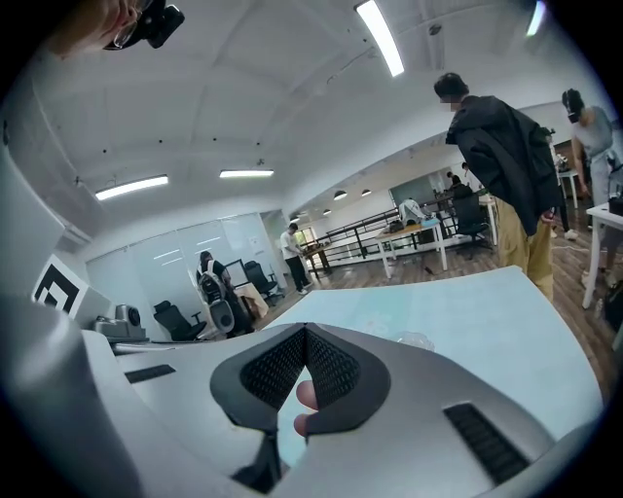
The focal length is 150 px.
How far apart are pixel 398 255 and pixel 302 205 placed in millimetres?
2668

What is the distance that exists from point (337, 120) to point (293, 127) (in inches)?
36.27

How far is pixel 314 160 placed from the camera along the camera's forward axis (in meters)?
3.16

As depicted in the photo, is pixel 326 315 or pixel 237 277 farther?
pixel 237 277

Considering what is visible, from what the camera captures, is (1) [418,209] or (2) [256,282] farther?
(2) [256,282]

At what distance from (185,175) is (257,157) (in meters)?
1.63

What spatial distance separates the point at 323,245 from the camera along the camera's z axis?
3454 mm

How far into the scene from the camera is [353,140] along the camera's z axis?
2500 mm

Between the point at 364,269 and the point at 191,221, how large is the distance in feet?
12.38

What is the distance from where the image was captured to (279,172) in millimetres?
3767

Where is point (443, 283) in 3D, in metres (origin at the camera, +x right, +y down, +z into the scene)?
(0.582, 0.151, 0.507)

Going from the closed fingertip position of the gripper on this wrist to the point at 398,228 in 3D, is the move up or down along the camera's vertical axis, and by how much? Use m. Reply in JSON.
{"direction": "up", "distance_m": 0.369}

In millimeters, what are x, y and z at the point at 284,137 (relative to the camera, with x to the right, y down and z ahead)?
(-560, -2419, 2721)

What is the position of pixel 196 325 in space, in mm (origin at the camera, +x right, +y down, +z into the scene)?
(-1896, 1266, 1915)

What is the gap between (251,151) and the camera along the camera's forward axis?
2.73 metres

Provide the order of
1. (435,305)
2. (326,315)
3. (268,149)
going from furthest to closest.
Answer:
(268,149) > (326,315) > (435,305)

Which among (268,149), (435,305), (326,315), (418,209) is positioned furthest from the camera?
(268,149)

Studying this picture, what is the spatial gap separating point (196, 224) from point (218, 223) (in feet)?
1.60

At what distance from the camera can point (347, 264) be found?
12.271 feet

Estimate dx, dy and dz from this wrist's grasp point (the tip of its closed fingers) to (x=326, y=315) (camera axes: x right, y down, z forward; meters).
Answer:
(0.086, 0.275, 0.579)

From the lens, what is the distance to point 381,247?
2.12m

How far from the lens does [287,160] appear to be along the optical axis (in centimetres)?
345.5

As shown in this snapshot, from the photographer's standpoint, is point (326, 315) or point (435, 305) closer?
point (435, 305)

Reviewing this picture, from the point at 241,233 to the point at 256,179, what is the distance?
1.60m

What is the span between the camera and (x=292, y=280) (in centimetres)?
407.4

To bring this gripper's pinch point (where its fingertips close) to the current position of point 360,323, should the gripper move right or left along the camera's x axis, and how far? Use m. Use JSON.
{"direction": "right", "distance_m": 0.207}

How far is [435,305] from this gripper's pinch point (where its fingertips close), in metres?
0.58
